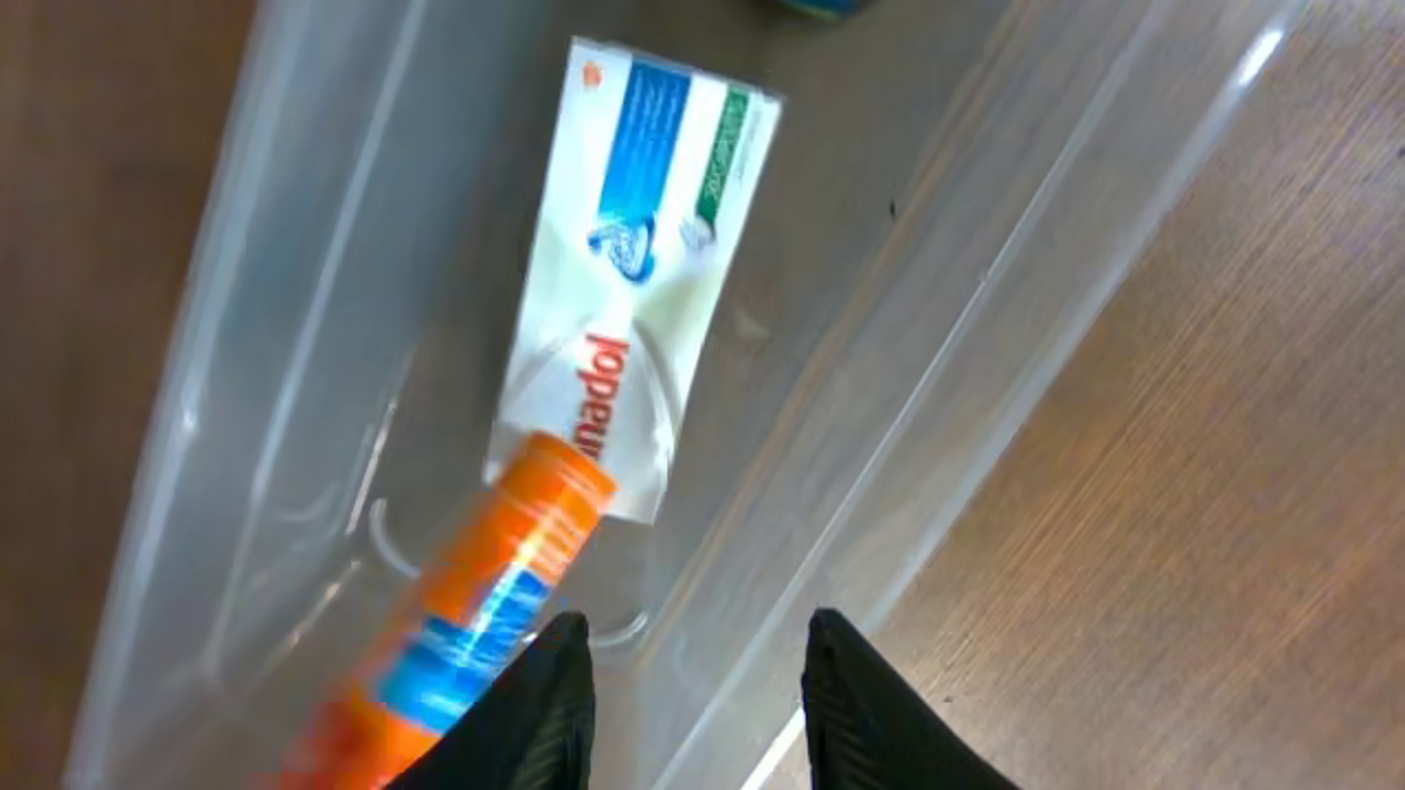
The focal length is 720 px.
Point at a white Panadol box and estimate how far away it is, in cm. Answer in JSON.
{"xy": [666, 130], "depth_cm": 17.2}
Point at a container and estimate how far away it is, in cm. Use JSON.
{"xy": [1002, 123], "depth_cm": 20.2}
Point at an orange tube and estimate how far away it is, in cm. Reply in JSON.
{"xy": [470, 626], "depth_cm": 17.5}
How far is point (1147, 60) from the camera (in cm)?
19.5
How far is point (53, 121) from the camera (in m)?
0.210
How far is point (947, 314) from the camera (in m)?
0.221
